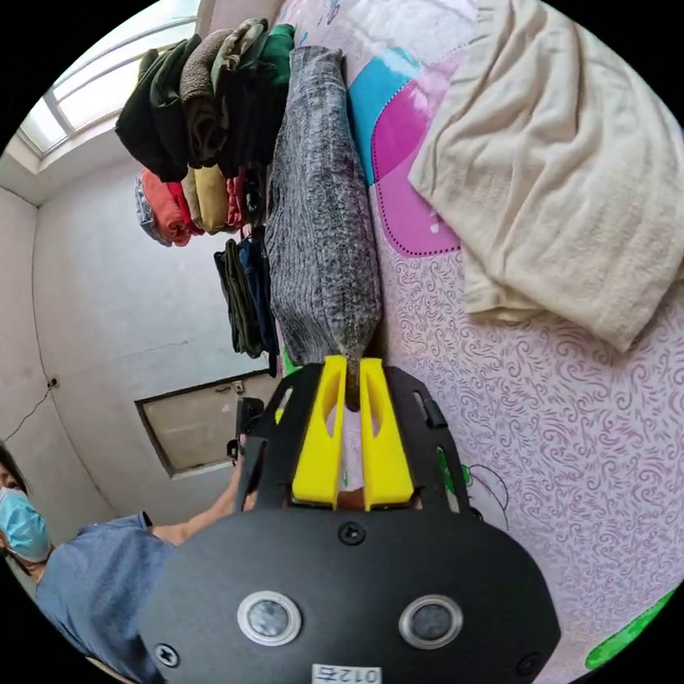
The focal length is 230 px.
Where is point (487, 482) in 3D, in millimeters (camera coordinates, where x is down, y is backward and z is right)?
(103, -130, 109)

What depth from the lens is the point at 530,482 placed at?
0.325ft

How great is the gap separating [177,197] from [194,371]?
2.212 meters

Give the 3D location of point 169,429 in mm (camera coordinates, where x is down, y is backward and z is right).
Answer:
(1136, -2396, -2322)

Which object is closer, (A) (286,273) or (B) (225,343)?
(A) (286,273)

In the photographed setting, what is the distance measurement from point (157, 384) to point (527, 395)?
3204mm

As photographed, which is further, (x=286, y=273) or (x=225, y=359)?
(x=225, y=359)

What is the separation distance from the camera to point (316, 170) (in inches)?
7.53

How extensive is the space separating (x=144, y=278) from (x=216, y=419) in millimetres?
1987

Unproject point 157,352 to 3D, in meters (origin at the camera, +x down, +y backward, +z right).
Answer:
(0.093, -2.171, -2.179)

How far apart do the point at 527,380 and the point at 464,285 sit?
7.3 centimetres

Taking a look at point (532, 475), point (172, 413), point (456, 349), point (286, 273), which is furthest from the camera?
point (172, 413)

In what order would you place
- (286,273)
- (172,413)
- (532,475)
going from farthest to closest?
1. (172,413)
2. (286,273)
3. (532,475)

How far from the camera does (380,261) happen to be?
22.3 centimetres

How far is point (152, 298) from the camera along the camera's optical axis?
206.0cm

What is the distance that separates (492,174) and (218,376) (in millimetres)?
3022

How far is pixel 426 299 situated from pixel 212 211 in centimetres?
106.6

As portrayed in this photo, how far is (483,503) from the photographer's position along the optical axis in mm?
131

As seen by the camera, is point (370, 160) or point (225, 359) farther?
point (225, 359)

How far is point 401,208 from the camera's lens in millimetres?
182

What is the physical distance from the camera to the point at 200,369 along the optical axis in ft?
8.080

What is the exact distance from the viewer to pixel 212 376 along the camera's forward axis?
8.367 ft

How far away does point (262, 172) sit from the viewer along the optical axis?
2.662ft
